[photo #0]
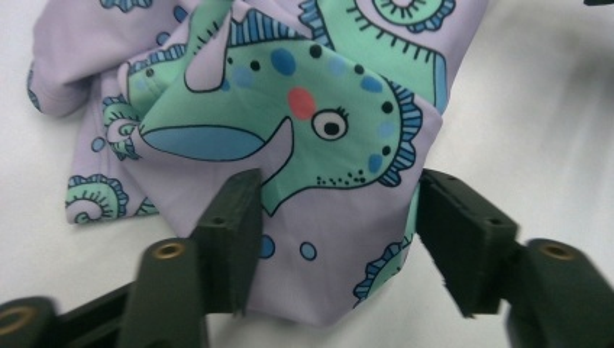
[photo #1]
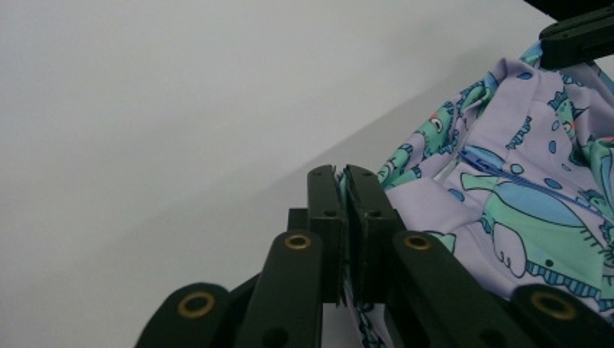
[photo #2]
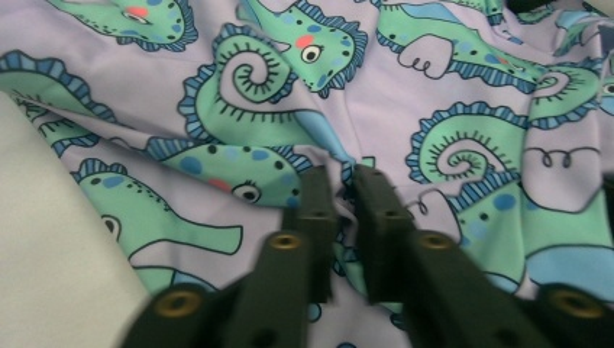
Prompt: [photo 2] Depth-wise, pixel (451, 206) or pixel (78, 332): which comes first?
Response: Pixel (78, 332) sits closer.

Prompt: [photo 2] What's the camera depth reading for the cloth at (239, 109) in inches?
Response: About 4.0 inches.

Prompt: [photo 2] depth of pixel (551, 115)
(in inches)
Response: The depth is 5.4 inches.

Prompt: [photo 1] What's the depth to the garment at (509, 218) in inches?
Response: Roughly 5.7 inches.

